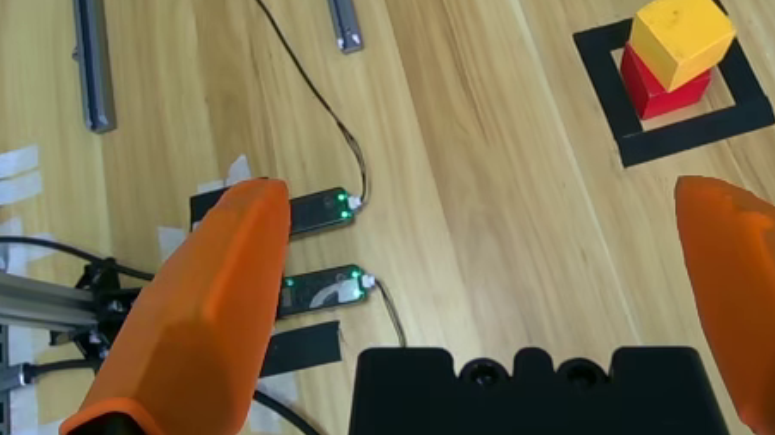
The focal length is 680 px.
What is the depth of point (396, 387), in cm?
7.7
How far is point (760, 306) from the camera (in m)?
0.111
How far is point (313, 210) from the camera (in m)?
0.433
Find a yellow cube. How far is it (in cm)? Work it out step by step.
Pixel: (684, 33)
Edges: (645, 61), (718, 7)
Apparent size = sqrt((718 - 645)^2 + (61 - 7)^2) = 91 px
True size ≈ 4.9 cm
Distance = focal length * true size / apparent size = 680 * 4.9 / 91 = 36.6 cm
